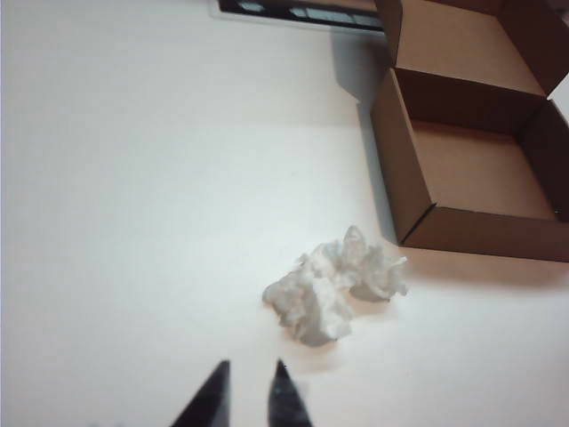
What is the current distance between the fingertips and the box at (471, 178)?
0.415 meters
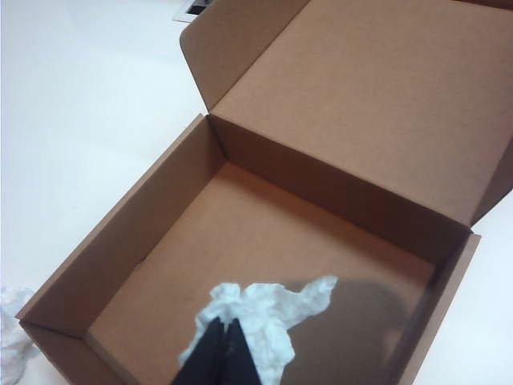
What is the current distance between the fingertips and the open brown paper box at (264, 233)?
0.188 meters
